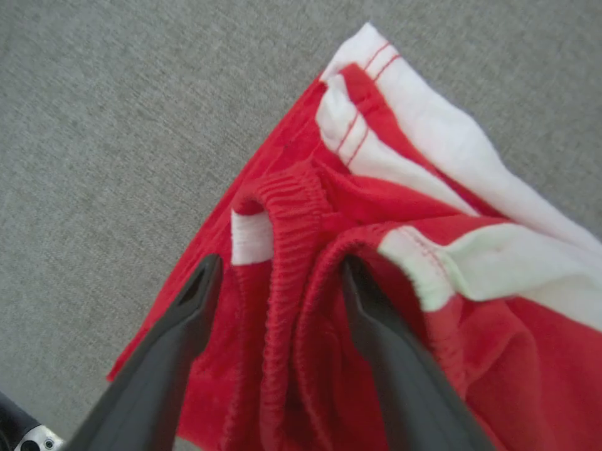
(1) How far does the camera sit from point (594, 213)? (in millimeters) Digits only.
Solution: 124
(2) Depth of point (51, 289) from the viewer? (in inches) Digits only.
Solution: 4.9
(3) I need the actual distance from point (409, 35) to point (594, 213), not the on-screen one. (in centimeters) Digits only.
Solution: 10.0
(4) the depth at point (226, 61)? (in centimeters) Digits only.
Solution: 11.4
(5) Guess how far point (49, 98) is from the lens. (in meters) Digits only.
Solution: 0.113
